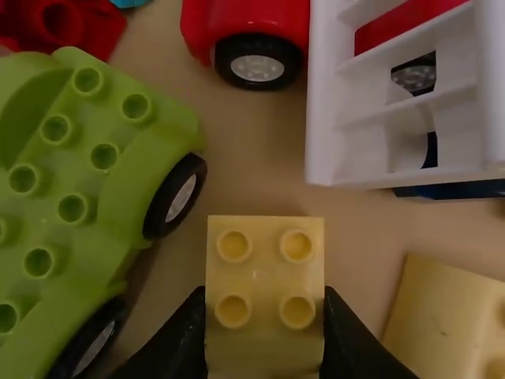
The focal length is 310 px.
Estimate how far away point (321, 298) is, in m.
0.083
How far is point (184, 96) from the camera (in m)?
0.110
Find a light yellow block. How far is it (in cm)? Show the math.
Location: (265, 260)
Edge pixels: (206, 296), (323, 296)
Span in pixels = 323 - 206 = 117 px
Physical span ≈ 3.2 cm
Depth = focal length × physical span / span in pixels = 310 × 3.2 / 117 = 8.5 cm
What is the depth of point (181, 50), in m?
0.112
